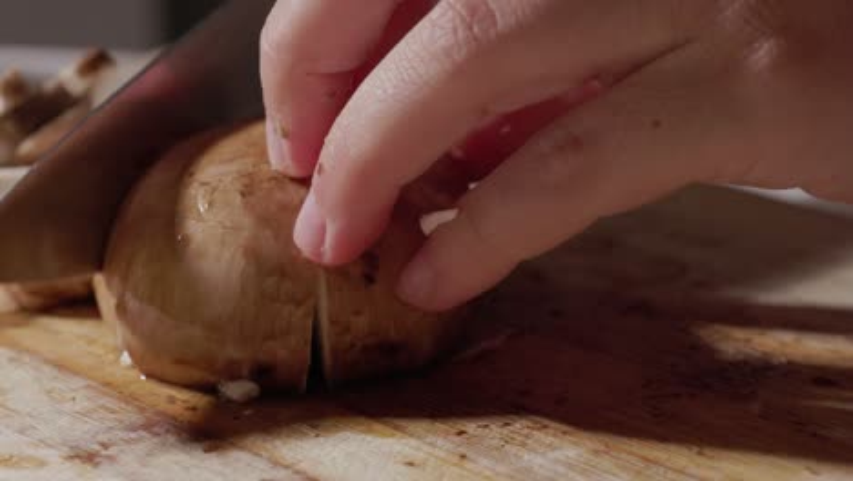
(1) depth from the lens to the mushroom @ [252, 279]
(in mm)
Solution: 274 mm
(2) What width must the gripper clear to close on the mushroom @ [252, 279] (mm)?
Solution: 53 mm
